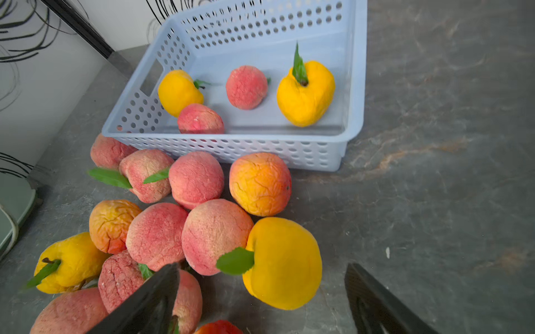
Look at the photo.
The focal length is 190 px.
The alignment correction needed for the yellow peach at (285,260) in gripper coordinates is 1.7 centimetres to the right and 3.7 centimetres down.
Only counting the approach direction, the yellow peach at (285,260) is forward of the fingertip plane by 3.5 centimetres.
